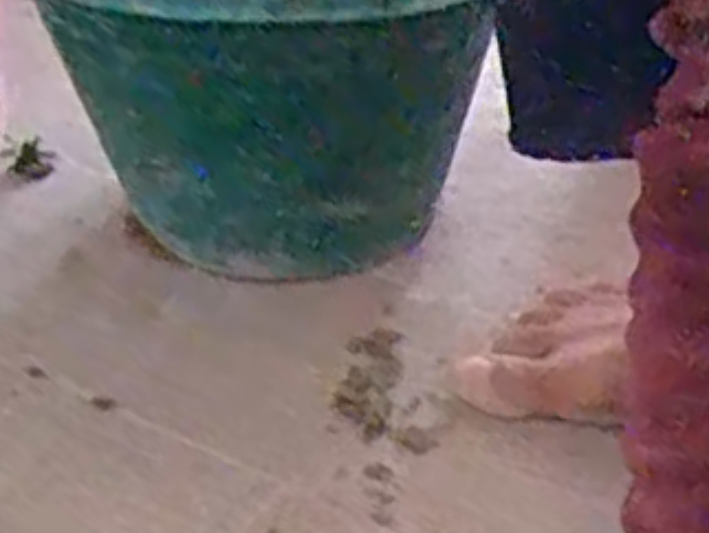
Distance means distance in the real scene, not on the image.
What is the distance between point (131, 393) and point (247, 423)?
0.188ft

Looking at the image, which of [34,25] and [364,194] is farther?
[34,25]

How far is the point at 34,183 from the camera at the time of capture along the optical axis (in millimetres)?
719

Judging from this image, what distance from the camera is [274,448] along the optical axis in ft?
1.900

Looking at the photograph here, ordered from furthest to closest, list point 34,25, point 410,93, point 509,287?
point 34,25, point 509,287, point 410,93

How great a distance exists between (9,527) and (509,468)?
207mm

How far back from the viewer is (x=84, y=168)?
752 millimetres

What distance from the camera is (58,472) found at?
0.564 meters

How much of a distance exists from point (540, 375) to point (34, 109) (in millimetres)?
373

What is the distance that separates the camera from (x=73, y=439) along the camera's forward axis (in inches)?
22.79

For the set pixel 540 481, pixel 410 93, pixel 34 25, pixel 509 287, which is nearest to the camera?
pixel 540 481

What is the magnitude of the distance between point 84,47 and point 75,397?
0.516ft

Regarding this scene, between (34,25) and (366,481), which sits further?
(34,25)

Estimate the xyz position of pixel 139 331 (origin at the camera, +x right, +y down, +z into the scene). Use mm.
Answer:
(-104, 33, 648)

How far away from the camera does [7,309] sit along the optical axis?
647mm

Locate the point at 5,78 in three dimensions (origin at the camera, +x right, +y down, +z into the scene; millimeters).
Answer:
(-188, -101, 740)

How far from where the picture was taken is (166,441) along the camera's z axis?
1.926 ft

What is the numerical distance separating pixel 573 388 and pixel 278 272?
0.158 meters

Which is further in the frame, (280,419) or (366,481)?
(280,419)

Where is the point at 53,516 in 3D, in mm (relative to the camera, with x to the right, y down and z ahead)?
(-124, 105, 548)

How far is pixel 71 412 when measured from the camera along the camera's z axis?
59.0 centimetres

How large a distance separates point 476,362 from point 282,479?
10.4 cm

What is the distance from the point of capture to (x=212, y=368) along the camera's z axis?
0.634 m
